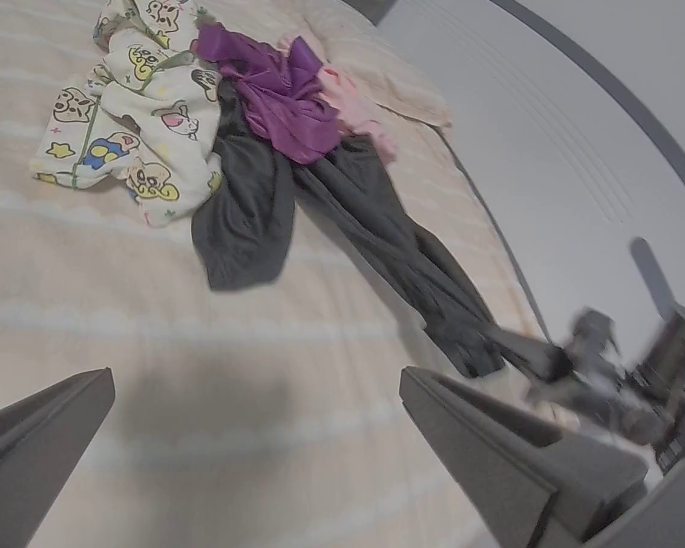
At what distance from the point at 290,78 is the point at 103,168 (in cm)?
20.6

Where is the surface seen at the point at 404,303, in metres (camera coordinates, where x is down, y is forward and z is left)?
(0.036, 0.387, -0.074)

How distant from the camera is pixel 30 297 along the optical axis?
131 mm

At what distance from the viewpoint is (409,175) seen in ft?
1.995

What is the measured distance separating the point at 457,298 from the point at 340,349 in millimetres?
125

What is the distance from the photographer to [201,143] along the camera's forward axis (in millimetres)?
222

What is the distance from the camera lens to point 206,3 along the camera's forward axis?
0.457m

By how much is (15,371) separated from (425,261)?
1.113ft

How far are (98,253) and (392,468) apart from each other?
29.8cm

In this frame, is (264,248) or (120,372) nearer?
(120,372)

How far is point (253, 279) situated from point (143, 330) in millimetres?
93

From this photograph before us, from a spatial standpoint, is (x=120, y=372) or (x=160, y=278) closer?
(x=120, y=372)

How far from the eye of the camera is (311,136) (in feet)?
0.939

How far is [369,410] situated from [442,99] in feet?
2.760

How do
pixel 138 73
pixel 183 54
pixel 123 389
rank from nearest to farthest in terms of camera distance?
pixel 123 389, pixel 138 73, pixel 183 54

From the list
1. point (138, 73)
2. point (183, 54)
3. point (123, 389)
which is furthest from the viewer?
point (183, 54)

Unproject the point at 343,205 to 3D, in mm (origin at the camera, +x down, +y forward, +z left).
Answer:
(-72, 332, -2)

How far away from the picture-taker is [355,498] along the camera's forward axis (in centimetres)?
23.1

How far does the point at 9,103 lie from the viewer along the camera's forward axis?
0.142 m

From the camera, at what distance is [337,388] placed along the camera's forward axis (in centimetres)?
26.7

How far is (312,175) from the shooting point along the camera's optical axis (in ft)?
1.062

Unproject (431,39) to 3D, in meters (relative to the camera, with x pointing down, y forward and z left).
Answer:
(-0.742, 0.871, -0.340)

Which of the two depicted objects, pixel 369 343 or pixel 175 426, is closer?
pixel 175 426
